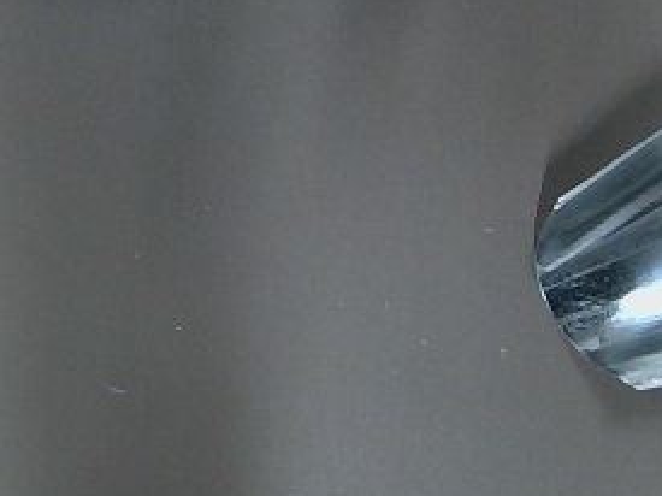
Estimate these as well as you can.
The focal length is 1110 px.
lens-to-pixel x=473, y=372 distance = 39.9 cm
depth at pixel x=441, y=364 = 39.9 cm
pixel x=107, y=27 camera depth = 39.3 cm
viewer distance to pixel x=157, y=441 = 40.0 cm
pixel x=528, y=58 observed depth = 39.3 cm
range to pixel x=586, y=465 = 40.1 cm
pixel x=316, y=71 distance from viewpoint = 39.4 cm
